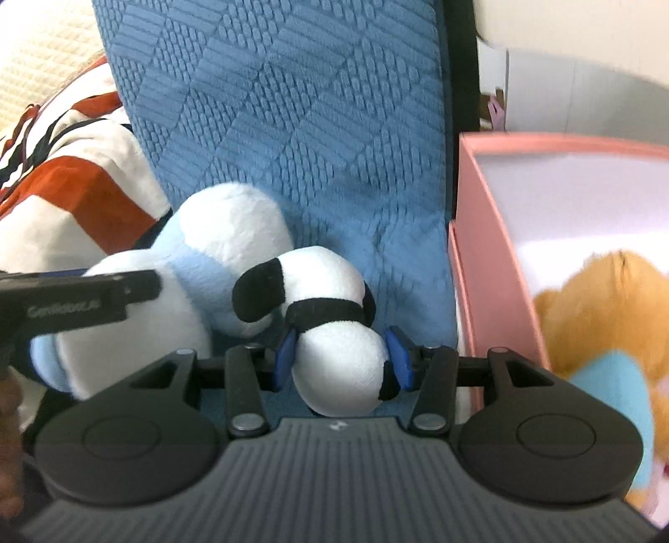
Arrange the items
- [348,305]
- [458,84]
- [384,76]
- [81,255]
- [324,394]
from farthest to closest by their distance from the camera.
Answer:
[81,255], [384,76], [458,84], [348,305], [324,394]

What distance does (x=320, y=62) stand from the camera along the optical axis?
0.213 metres

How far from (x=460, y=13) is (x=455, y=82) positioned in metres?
0.050

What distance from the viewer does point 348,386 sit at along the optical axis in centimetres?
10.6

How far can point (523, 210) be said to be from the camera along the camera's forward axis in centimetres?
21.4

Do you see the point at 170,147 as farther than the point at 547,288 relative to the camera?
Yes

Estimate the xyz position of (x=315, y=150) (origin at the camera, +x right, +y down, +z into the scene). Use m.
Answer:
(-0.019, -0.095, 0.273)

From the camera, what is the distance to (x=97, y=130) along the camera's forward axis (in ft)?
1.065

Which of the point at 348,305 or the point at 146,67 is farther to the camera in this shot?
the point at 146,67

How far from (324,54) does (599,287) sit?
0.832ft

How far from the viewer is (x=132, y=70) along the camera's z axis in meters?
0.230

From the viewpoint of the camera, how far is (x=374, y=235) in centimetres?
29.6

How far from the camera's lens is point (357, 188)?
0.294 m

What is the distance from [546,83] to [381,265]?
72.8 centimetres

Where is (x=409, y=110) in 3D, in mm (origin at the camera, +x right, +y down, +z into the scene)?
(60, -116, 226)

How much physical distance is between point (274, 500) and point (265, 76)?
0.902ft

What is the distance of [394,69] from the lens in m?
0.204
